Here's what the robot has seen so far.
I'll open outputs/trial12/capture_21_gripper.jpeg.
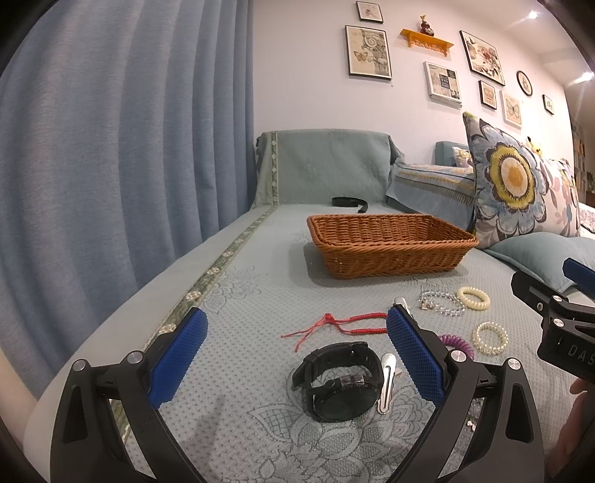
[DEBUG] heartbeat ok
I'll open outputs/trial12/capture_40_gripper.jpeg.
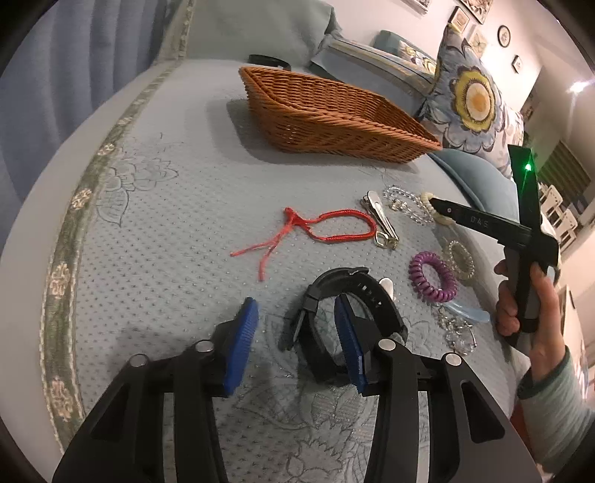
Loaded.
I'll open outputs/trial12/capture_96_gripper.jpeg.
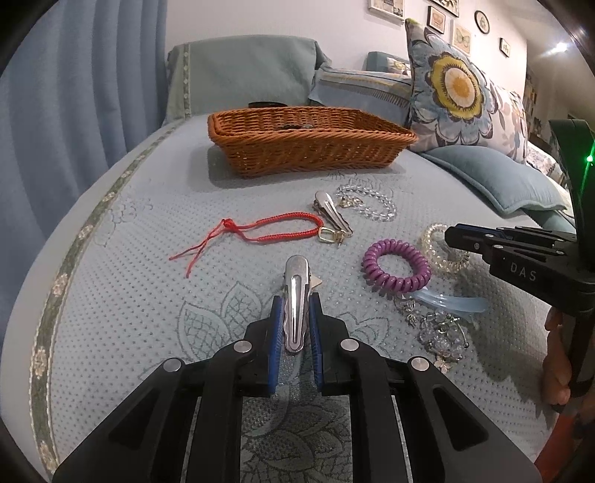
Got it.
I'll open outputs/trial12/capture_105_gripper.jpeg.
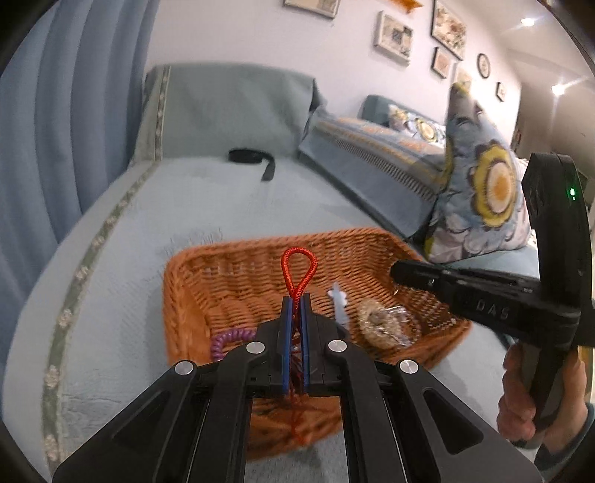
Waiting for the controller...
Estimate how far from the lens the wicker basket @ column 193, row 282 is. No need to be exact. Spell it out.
two hundred eleven millimetres
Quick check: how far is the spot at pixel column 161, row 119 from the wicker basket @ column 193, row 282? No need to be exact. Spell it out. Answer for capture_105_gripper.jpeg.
nine hundred five millimetres
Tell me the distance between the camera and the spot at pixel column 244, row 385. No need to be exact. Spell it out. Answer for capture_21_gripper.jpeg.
one hundred sixty-four millimetres
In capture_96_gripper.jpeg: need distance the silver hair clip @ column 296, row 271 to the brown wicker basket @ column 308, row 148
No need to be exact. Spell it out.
one hundred seventy-one millimetres
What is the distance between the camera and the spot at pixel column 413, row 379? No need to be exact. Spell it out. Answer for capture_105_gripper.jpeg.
fifty-seven millimetres
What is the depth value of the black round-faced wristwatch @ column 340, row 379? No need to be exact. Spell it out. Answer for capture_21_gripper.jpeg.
one hundred twenty-six millimetres
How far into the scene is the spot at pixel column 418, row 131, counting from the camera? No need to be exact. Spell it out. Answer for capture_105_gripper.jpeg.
one thousand fifty millimetres
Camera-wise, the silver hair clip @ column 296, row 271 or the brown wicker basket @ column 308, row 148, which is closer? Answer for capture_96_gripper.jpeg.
the silver hair clip
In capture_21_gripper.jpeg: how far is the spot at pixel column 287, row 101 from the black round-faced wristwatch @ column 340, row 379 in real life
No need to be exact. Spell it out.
one thousand five hundred fifty-seven millimetres
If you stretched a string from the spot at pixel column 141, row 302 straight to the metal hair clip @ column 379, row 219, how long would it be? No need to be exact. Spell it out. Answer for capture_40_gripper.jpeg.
two hundred six millimetres
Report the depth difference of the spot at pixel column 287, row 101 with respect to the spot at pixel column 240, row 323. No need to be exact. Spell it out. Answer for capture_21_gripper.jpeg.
one thousand forty-one millimetres
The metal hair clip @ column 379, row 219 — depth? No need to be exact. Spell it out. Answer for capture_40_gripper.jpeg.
two hundred eight millimetres
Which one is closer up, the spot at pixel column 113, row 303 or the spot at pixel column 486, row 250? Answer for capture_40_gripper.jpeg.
the spot at pixel column 113, row 303
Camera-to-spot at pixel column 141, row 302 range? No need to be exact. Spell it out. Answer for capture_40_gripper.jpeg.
one hundred eleven millimetres
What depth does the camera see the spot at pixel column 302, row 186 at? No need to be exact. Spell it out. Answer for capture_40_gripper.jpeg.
two hundred ten millimetres
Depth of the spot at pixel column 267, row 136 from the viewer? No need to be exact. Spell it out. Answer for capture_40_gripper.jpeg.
two hundred forty-one millimetres
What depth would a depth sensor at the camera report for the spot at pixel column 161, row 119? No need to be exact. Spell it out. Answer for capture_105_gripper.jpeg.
seven hundred thirty-two millimetres
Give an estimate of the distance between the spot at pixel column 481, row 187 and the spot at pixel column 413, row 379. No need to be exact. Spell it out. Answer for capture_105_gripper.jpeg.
four hundred forty-three millimetres
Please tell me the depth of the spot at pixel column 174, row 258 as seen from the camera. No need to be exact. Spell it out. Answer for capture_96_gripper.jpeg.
one hundred sixty-one millimetres
